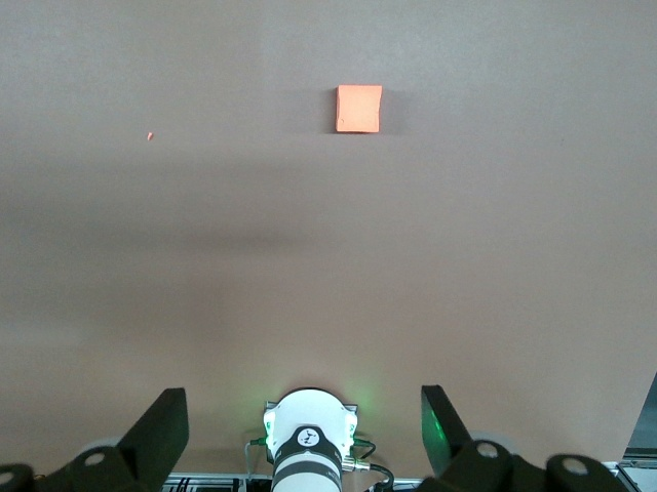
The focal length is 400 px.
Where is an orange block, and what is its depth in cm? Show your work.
Pixel: (359, 101)
Endpoints: (358, 131), (359, 85)
Size in pixels = √((359 − 358)² + (131 − 85)²) = 46 px
Actual size ≈ 6.5 cm
Distance = focal length × actual size ÷ size in pixels = 400 × 6.5 ÷ 46 = 56.5 cm
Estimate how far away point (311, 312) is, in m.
0.727
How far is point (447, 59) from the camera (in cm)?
57.7
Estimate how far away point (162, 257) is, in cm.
69.1
